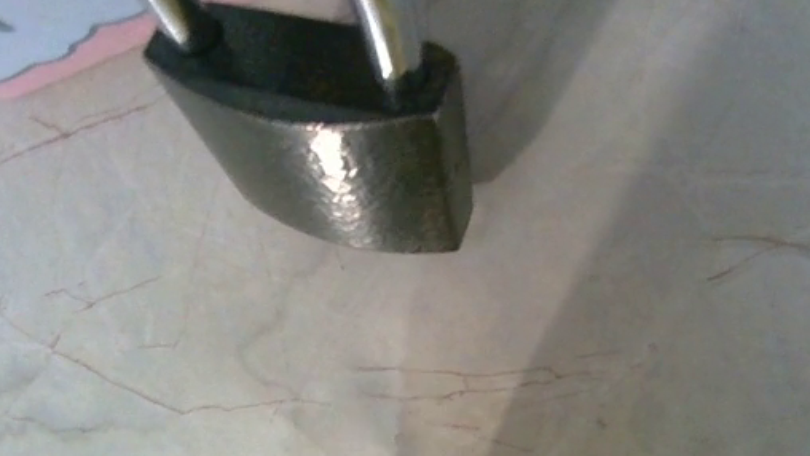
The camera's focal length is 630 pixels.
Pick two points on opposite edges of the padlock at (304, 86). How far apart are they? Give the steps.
Real size: about 3.0 cm
Edge pixels: (165, 86), (460, 86)
Apparent size = 460 - 165 = 295 px
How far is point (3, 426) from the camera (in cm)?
12.6
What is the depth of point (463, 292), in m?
0.088
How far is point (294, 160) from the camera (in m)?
0.064
